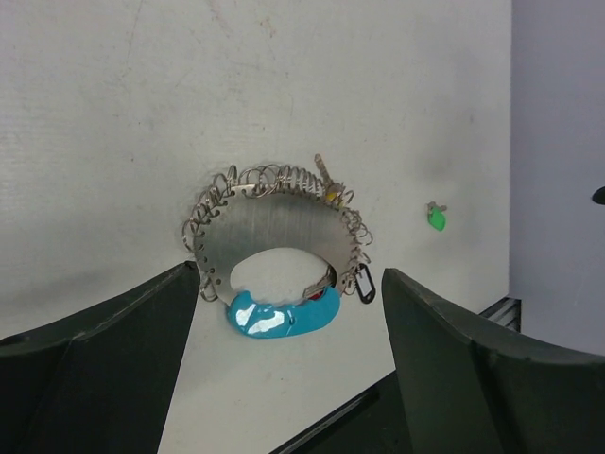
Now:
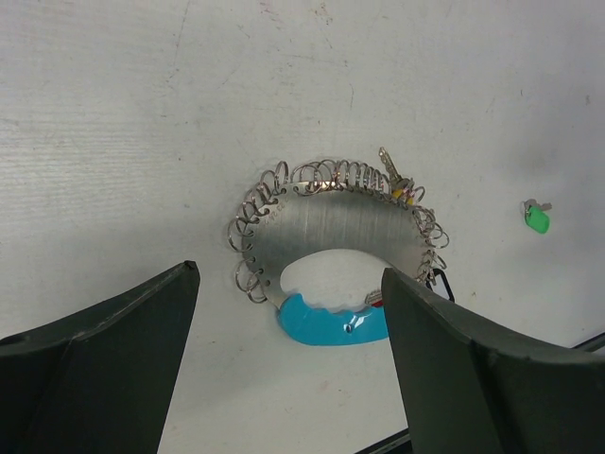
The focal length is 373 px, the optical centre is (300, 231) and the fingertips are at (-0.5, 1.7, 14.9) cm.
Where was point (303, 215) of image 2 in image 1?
[250, 216]
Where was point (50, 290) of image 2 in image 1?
out of view
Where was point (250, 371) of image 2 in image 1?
[202, 367]
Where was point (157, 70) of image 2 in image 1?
[109, 67]
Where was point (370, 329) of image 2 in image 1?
[307, 321]
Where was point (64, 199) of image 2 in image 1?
[7, 199]
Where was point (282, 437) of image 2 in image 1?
[231, 428]
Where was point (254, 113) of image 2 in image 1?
[205, 117]
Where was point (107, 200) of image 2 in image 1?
[55, 200]
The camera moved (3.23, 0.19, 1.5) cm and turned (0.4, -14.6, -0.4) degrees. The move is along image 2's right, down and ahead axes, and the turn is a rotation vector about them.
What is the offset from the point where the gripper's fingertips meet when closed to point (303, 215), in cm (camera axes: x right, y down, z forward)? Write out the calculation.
Match in image 1: (250, 216)
Lens distortion: small
Without the rotation = (250, 216) rotated by (-0.4, 14.6, 0.4) degrees = (346, 219)
Disparity in x = 346 − 303 = 43 px
Pixels from centre = 346 − 300 = 46 px
Depth = (focal length × move right − pixels from centre × move ahead) / disparity = (373 × 3.23 − 46 × 1.5) / 43 = (1204.79 − 69) / 43 = 1135.79 / 43 = 26.4 cm
Right of the camera = (x − centre x) × depth / focal length = (303 − 300) × 26.4 / 373 = 0.2 cm
Down from the camera = (y − centre y) × depth / focal length = (215 − 231) × 26.4 / 373 = -1.1 cm
Offset = (right, down, depth) − fingertips = (0.2, -1.1, 26.4) − (-0.5, 1.7, 14.9) = (0.7, -2.8, 11.5) cm
Between the fingers? no
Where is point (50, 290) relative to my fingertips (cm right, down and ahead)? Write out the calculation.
Match in image 1: out of view, so can't triangulate
Depth by eye ≈ 19.8 cm
Right of the camera ≈ -13.5 cm
Down from the camera ≈ 3.2 cm
Offset = (right, down, depth) − fingertips = (-13.5, 3.2, 19.8) − (-0.5, 1.7, 14.9) = (-13.0, 1.5, 4.9) cm
Between the fingers? no
